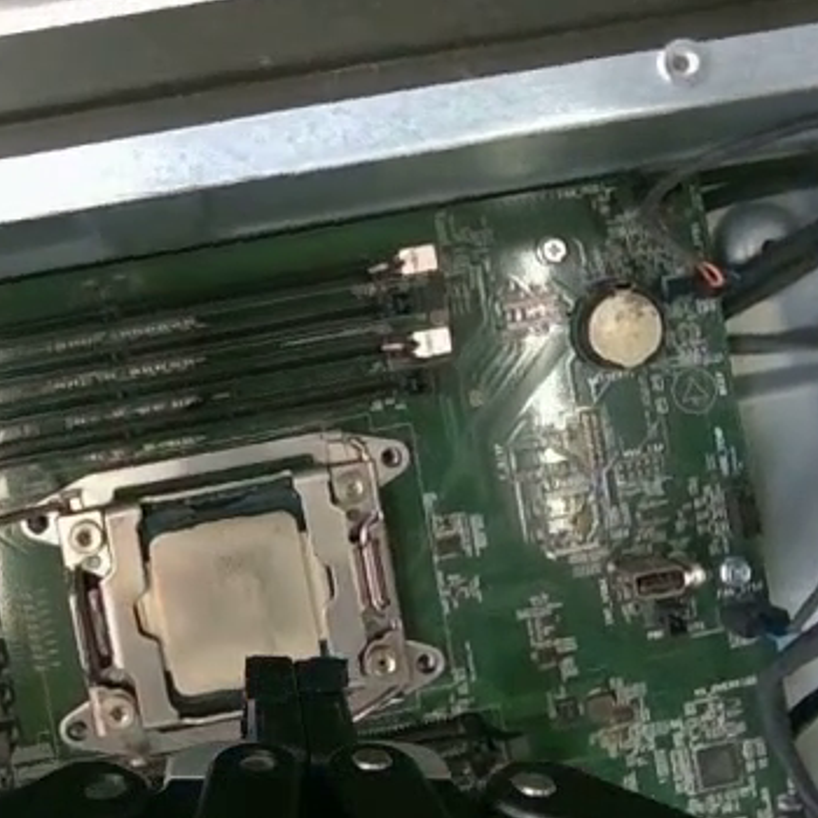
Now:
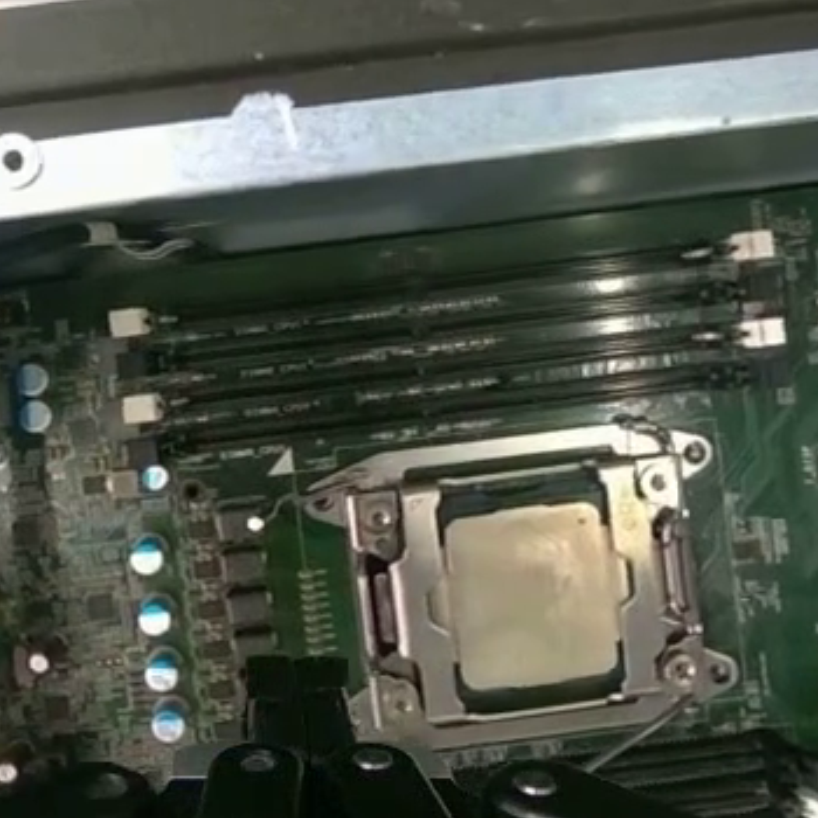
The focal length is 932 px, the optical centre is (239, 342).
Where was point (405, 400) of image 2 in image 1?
[110, 423]
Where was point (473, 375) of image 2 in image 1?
[174, 395]
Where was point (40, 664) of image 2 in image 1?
out of view
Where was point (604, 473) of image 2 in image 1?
[300, 482]
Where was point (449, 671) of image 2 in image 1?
[161, 679]
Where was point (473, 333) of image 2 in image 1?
[172, 355]
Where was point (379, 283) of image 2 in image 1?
[80, 312]
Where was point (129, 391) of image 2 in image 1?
out of view
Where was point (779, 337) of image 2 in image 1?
[446, 346]
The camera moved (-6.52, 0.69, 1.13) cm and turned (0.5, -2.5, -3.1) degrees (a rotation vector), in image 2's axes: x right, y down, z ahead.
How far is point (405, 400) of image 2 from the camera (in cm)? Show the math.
In image 1: (110, 423)
Lens distortion: small
With the camera's turn undone = (110, 423) rotated by (-0.5, 2.5, 3.1) degrees = (147, 425)
Shift in x = 147 - 405 = -258 px
Pixels from centre = 147 - 239 = -92 px
Depth = (focal length * move right - pixels from centre * move ahead) / shift = (932 * (-6.52) - (-92) * 1.13) / (-258) = (-6076.64 - (-103.96)) / (-258) = -5972.68 / (-258) = 23.1 cm
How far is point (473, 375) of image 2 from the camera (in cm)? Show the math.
In image 1: (174, 395)
Lens distortion: small
With the camera's turn undone = (174, 395) rotated by (-0.5, 2.5, 3.1) degrees = (212, 401)
Shift in x = 212 - 473 = -261 px
Pixels from centre = 212 - 239 = -27 px
Depth = (focal length * move right - pixels from centre * move ahead) / shift = (932 * (-6.52) - (-27) * 1.13) / (-261) = (-6076.64 - (-30.51)) / (-261) = -6046.13 / (-261) = 23.2 cm
